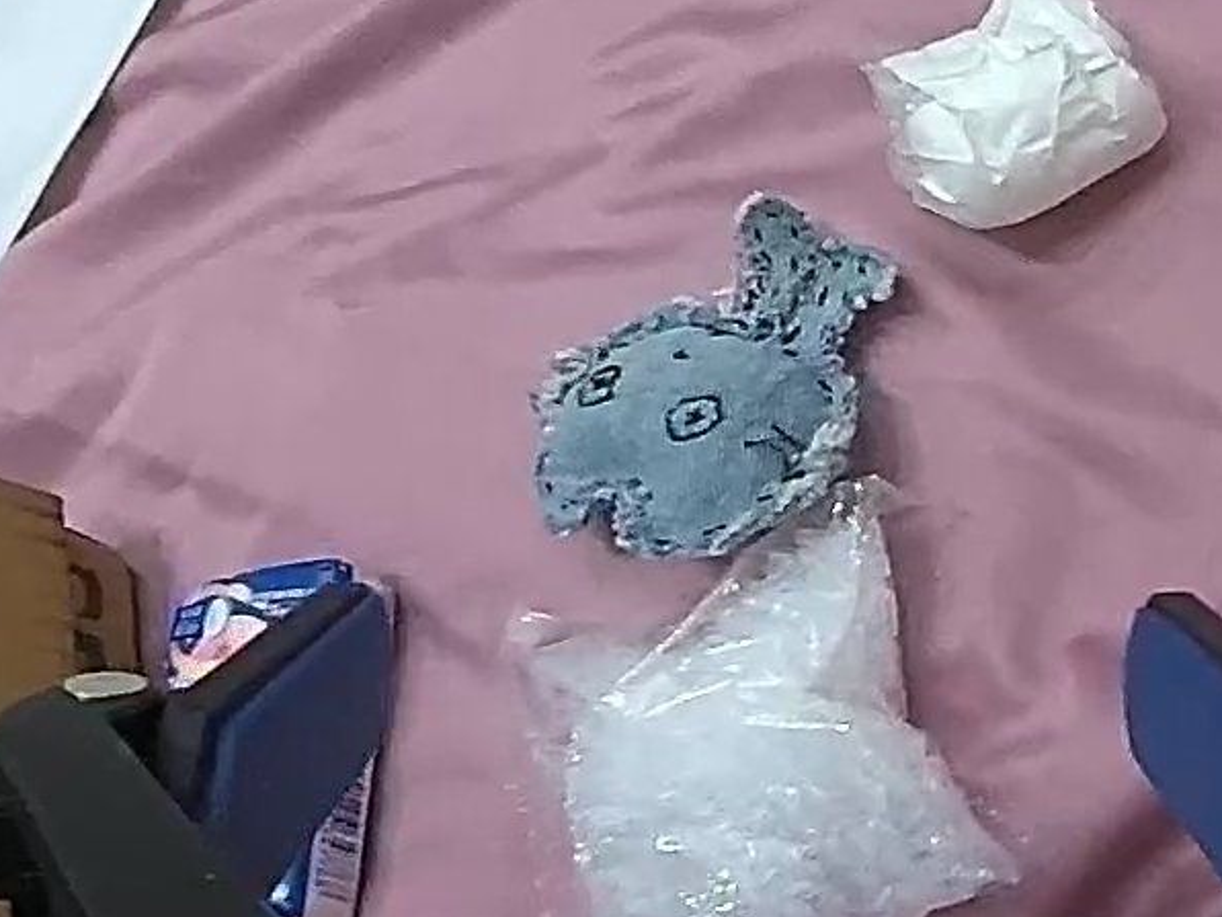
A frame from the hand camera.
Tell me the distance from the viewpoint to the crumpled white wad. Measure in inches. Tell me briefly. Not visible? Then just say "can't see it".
Somewhere near 9.4 in.

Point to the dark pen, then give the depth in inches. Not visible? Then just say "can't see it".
can't see it

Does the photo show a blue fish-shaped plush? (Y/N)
Y.

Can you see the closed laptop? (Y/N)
N.

